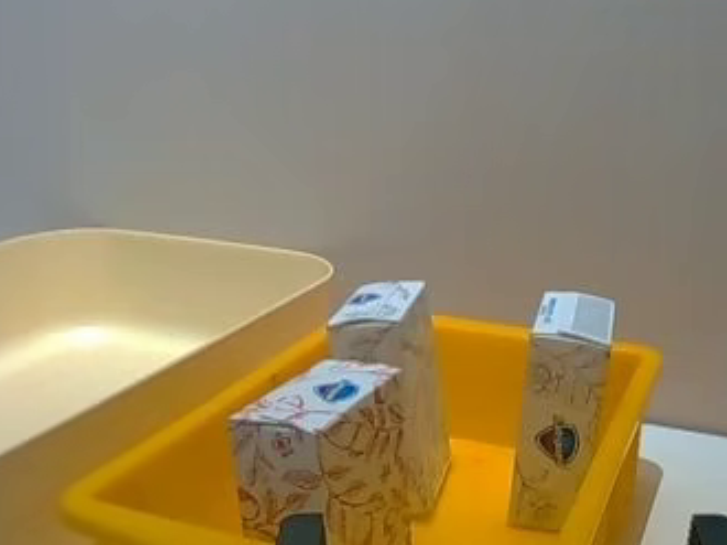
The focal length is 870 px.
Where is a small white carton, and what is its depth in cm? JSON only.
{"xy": [571, 336], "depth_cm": 37.0}
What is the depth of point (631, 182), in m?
0.489
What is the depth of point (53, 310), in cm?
62.7
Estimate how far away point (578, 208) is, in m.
0.506
